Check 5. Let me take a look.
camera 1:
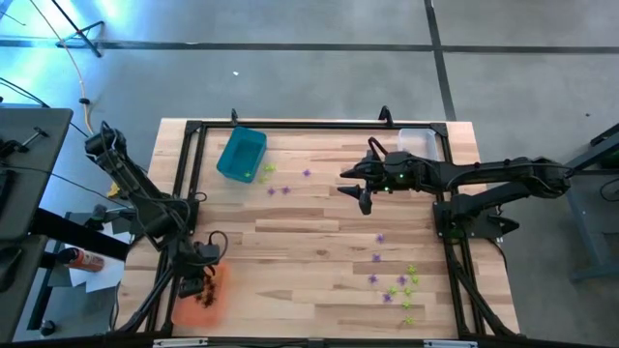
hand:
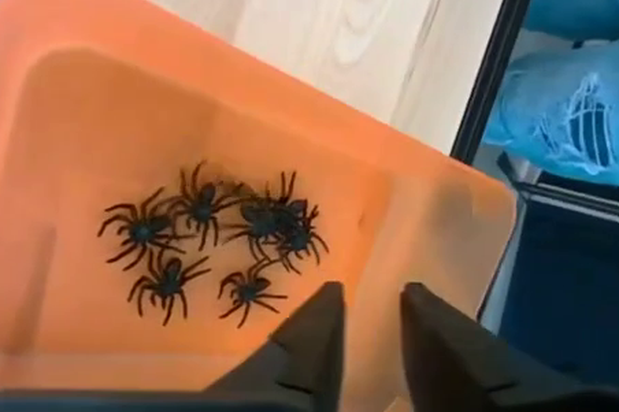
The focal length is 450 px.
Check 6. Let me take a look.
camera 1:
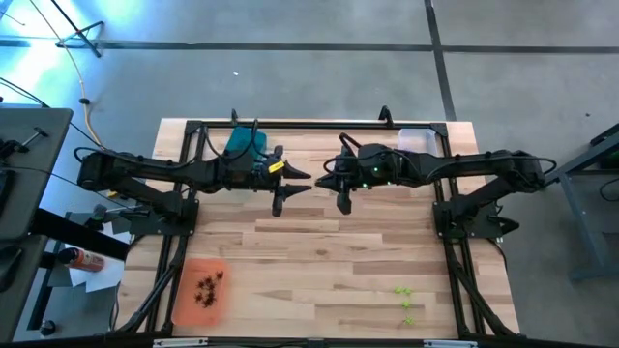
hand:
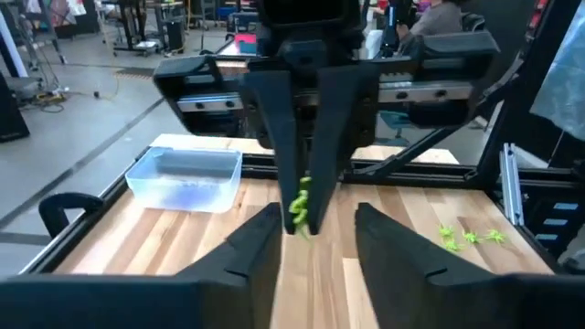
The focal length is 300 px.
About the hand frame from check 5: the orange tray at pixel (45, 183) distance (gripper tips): 11.5 centimetres.
